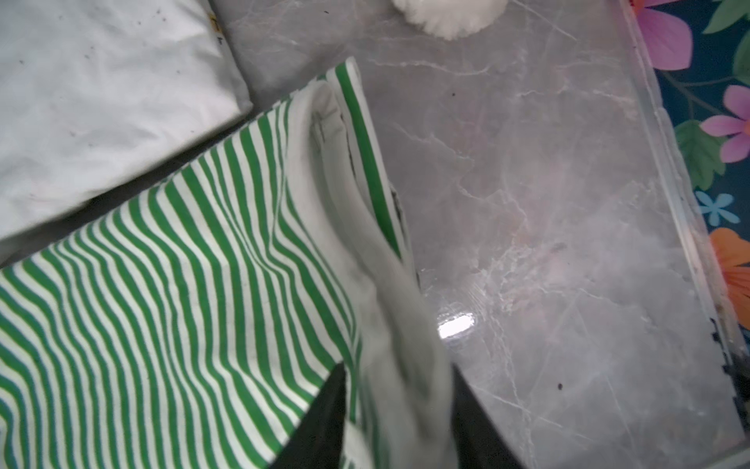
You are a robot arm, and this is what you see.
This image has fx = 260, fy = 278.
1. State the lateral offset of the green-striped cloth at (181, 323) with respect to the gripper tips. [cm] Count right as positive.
-12.0
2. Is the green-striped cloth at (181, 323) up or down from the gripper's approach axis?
down
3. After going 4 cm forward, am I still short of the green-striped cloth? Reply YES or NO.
YES
